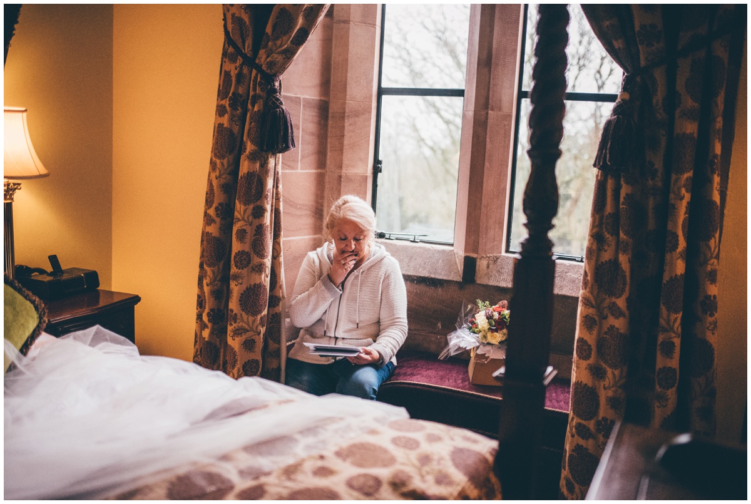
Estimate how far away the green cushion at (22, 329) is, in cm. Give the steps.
Opposite edges: (4, 274), (4, 373)
True span ≈ 28.4 cm
Span in the image = 373 - 274 = 99 px
Focal length ≈ 590 px
Depth = focal length * true span / span in the image = 590 * 28.4 / 99 = 169.3 cm
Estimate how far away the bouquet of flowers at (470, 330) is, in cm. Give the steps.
Opposite edges: (439, 353), (505, 353)
True span ≈ 27.7 cm
Span in the image = 505 - 439 = 66 px
Depth = focal length * true span / span in the image = 590 * 27.7 / 66 = 247.6 cm
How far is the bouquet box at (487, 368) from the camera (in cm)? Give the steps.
Opposite edges: (475, 348), (475, 385)
True span ≈ 15.7 cm
Span in the image = 385 - 348 = 37 px
Depth = focal length * true span / span in the image = 590 * 15.7 / 37 = 250.4 cm
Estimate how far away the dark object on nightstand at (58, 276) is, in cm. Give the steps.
Opposite edges: (24, 287), (96, 271)
True span ≈ 33.5 cm
Span in the image = sqrt((96 - 24)^2 + (287 - 271)^2) = 74 px
Depth = focal length * true span / span in the image = 590 * 33.5 / 74 = 267.1 cm
